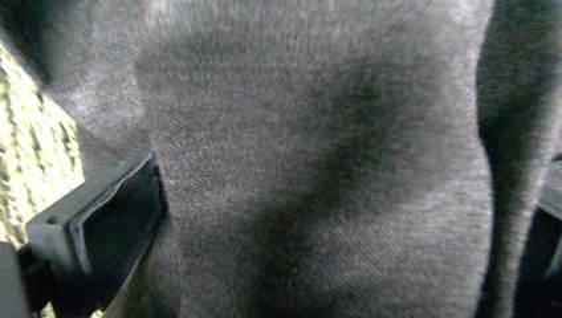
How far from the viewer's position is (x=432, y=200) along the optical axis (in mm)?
59

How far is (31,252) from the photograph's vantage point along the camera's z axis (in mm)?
58

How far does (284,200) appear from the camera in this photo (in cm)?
6.4

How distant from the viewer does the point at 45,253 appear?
58 millimetres
